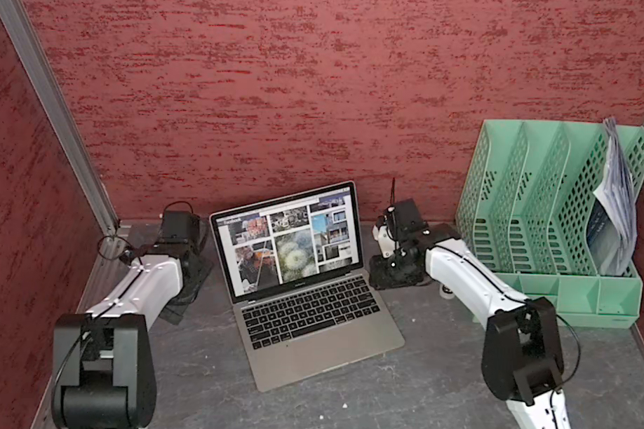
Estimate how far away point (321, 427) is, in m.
0.92
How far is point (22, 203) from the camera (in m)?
0.92
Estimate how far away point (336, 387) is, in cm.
96.2
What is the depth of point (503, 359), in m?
0.66
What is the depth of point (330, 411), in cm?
92.9
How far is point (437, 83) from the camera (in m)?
0.99
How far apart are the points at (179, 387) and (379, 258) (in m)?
0.45
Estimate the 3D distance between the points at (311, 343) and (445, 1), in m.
0.67
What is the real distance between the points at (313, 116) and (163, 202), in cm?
43.6
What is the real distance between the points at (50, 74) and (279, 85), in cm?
43.1
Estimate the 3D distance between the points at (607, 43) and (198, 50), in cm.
74.7
